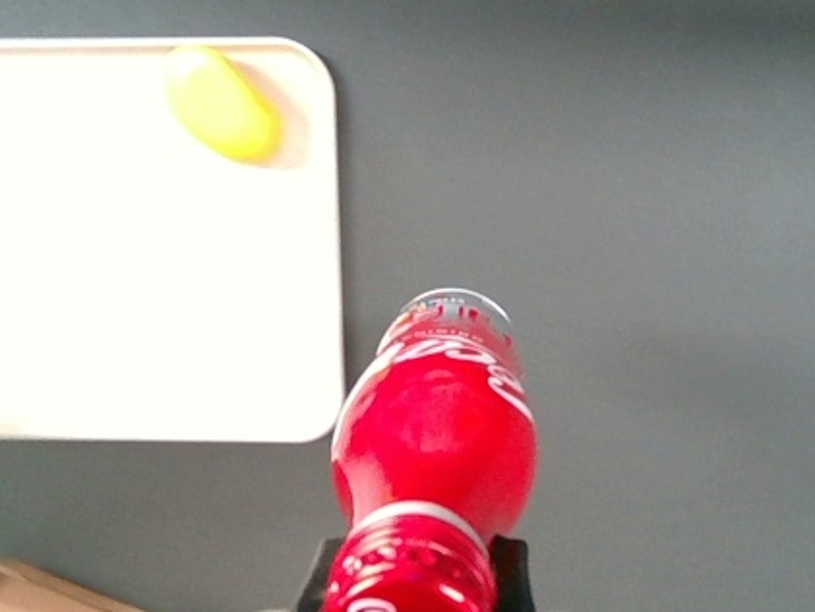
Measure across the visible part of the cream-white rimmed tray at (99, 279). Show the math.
Actual size ≈ 26.7 cm
Edges: (85, 40), (89, 437)
Apparent size = √((89 - 85)² + (437 - 40)²) = 397 px
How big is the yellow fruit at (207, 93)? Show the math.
Actual size ≈ 8.2 cm
Edges: (168, 54), (269, 155)
Apparent size = √((269 - 168)² + (155 - 54)²) = 143 px
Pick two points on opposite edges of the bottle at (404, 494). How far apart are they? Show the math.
Actual size ≈ 4.2 cm
Edges: (334, 475), (514, 524)
Apparent size = √((514 - 334)² + (524 - 475)²) = 187 px
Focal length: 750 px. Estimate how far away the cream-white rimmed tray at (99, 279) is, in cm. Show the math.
Depth = focal length · actual size / apparent size = 750 · 26.7 / 397 = 50.4 cm
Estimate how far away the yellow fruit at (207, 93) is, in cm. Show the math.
Depth = focal length · actual size / apparent size = 750 · 8.2 / 143 = 43.0 cm
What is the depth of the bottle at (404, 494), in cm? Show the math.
Depth = focal length · actual size / apparent size = 750 · 4.2 / 187 = 16.8 cm
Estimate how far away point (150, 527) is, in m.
0.54
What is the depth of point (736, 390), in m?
0.51
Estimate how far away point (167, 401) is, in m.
0.52
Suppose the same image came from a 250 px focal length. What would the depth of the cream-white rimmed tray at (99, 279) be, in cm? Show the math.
Depth = focal length · actual size / apparent size = 250 · 26.7 / 397 = 16.8 cm
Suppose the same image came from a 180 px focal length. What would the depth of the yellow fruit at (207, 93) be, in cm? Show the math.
Depth = focal length · actual size / apparent size = 180 · 8.2 / 143 = 10.3 cm
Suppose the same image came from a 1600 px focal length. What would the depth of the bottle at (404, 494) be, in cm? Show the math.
Depth = focal length · actual size / apparent size = 1600 · 4.2 / 187 = 35.9 cm
